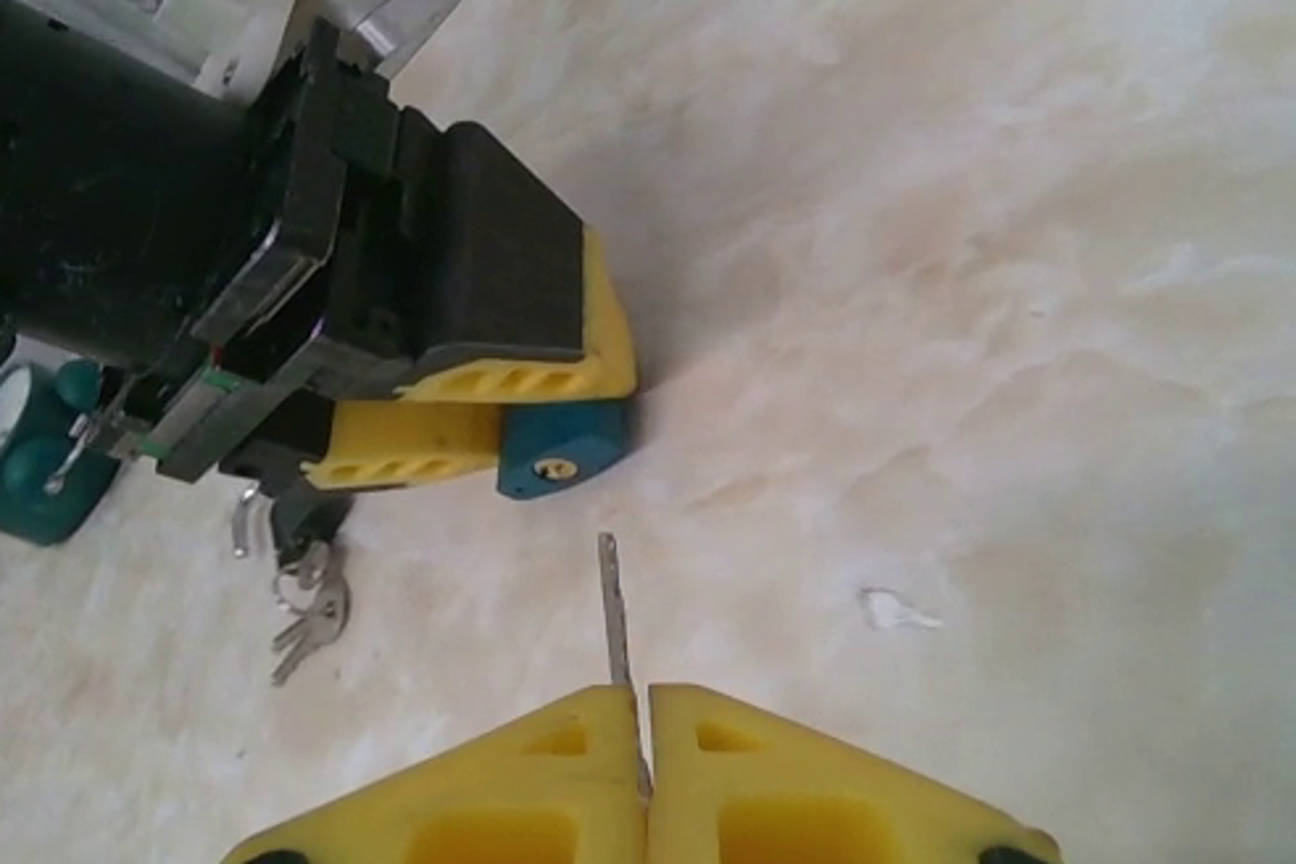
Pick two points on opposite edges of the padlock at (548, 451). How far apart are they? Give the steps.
True size ≈ 3.2 cm
Endpoints: (502, 454), (628, 447)
Apparent size = √((628 - 502)² + (454 - 447)²) = 126 px
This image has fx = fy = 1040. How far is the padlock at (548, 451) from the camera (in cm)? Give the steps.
Distance = focal length × true size / apparent size = 1040 × 3.2 / 126 = 26.4 cm
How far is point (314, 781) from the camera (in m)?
0.282
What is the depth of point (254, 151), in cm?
19.5
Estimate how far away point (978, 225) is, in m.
0.206
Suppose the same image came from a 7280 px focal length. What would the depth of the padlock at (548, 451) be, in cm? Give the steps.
Distance = focal length × true size / apparent size = 7280 × 3.2 / 126 = 184.9 cm
